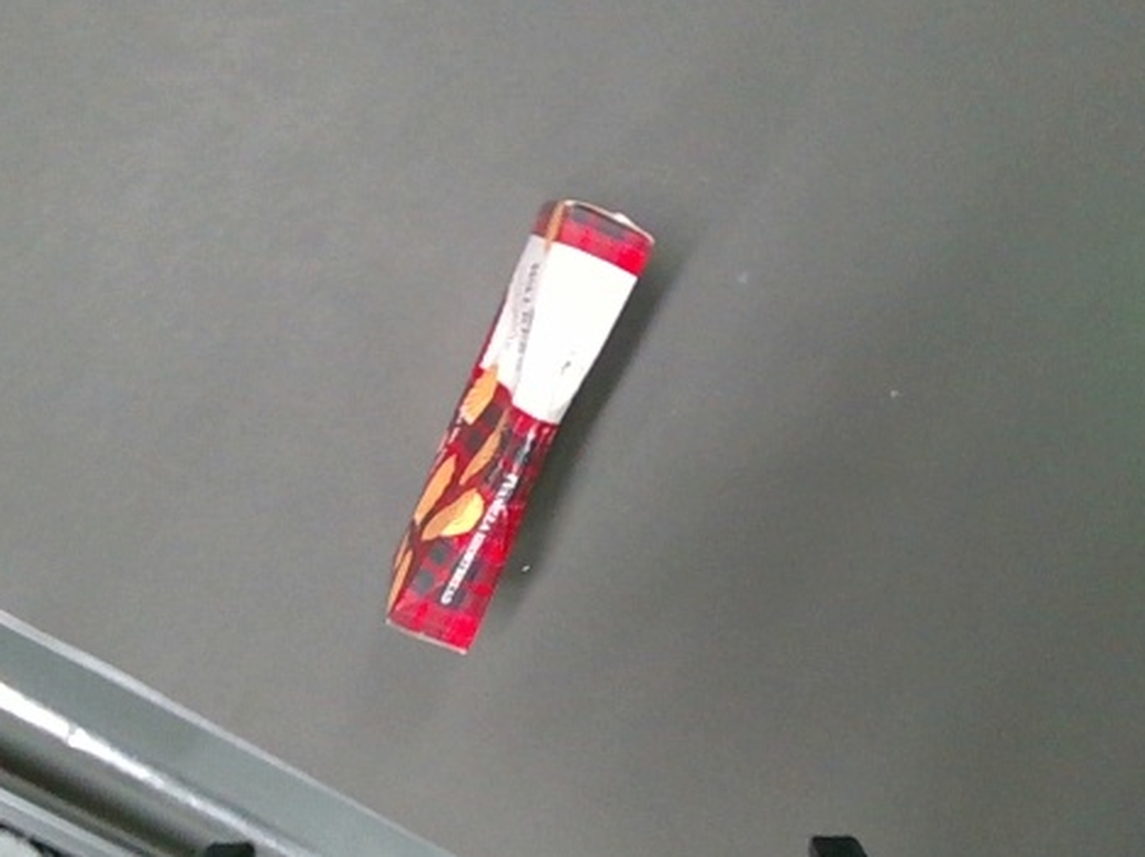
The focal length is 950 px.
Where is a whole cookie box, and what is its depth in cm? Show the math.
Position in the image: (518, 426)
Edge pixels: (413, 633), (605, 211)
Size in the image = sqrt((605 - 413)^2 + (633 - 211)^2) = 464 px
Actual size ≈ 20.3 cm
Depth = focal length * actual size / size in the image = 950 * 20.3 / 464 = 41.6 cm
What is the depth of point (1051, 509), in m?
0.585
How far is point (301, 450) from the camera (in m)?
0.512
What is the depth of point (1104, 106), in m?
0.515
